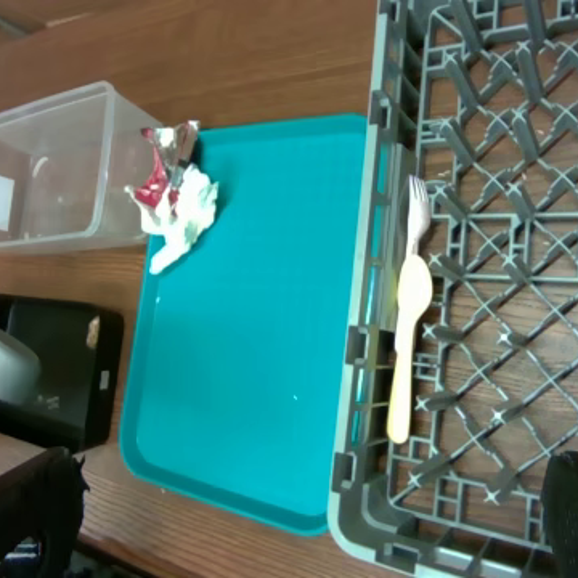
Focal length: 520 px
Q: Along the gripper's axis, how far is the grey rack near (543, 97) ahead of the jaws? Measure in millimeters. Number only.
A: 389
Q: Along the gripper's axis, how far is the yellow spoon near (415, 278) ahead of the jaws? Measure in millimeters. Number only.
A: 321
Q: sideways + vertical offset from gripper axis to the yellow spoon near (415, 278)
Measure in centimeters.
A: 8.3 right, then 10.1 down
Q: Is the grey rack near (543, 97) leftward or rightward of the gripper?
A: right
